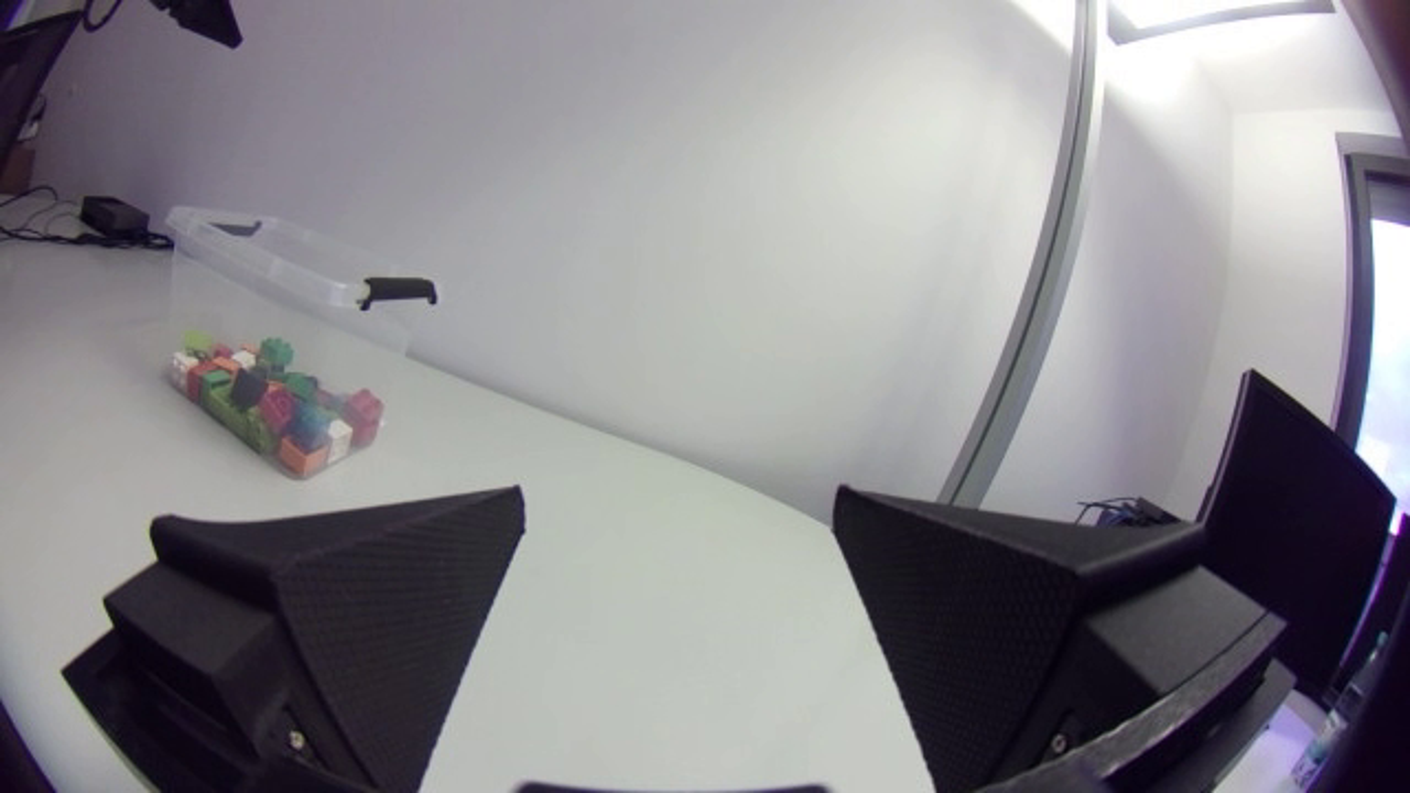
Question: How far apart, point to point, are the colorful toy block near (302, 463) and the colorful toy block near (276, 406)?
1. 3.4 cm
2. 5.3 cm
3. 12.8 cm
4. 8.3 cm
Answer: 2

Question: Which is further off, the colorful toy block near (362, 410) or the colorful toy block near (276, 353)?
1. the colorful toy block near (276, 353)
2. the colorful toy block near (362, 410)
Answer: 2

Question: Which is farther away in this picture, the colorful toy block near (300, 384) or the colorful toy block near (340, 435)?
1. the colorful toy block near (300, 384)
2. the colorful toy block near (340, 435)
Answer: 2

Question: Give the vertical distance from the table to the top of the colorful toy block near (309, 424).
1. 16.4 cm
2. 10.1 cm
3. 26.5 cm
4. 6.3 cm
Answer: 4

